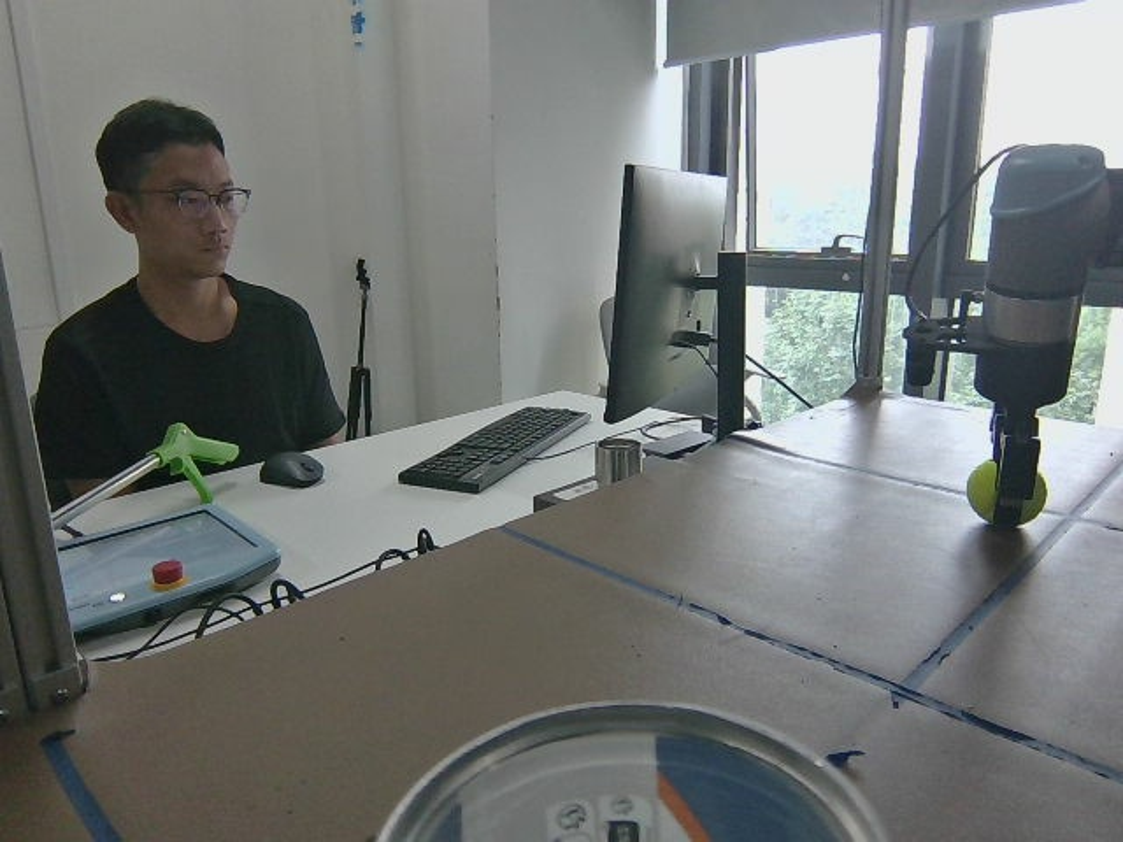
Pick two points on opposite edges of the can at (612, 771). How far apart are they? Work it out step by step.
Physical size ~ 22.7 cm
Opposite edges: (429, 771), (839, 771)
Size in pixels = 839 - 429 = 410 px
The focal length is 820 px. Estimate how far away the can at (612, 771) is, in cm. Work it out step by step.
Distance from the camera = focal length * physical size / size in pixels = 820 * 22.7 / 410 = 45.4 cm
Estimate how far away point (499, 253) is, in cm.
231.4
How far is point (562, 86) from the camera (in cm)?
240.8
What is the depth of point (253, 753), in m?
0.472
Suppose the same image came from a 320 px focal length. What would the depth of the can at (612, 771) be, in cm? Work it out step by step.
Distance from the camera = focal length * physical size / size in pixels = 320 * 22.7 / 410 = 17.7 cm
